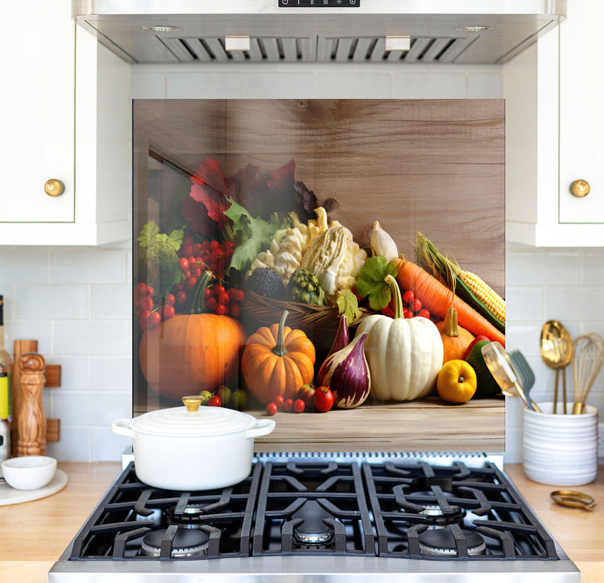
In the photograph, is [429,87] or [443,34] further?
[429,87]

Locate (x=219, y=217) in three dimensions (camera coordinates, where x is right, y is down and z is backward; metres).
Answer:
(-0.21, -0.19, -1.96)

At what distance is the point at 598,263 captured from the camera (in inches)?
77.4

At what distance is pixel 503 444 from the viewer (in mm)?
1973

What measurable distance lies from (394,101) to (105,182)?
2.50ft

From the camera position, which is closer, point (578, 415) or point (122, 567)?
point (122, 567)

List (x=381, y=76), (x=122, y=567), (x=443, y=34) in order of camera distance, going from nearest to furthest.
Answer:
(x=122, y=567) → (x=443, y=34) → (x=381, y=76)

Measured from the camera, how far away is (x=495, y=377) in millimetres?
1881

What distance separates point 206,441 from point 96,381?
1.77ft

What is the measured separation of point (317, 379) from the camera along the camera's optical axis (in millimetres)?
1963

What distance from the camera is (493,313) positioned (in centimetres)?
197

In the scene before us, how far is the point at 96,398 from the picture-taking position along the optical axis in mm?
2010

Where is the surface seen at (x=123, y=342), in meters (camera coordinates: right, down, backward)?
(-0.47, 0.13, -2.00)

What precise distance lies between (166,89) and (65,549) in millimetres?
1142

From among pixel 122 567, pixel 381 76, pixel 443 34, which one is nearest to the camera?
pixel 122 567

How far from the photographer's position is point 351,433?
77.1 inches

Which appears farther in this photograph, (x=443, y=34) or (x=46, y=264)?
(x=46, y=264)

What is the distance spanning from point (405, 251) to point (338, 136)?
1.13 ft

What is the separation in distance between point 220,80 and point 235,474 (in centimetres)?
99

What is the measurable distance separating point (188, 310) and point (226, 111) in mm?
521

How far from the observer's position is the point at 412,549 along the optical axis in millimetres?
1367

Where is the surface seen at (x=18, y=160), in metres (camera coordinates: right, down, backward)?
(-0.60, -0.28, -1.61)

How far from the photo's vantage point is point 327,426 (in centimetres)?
196
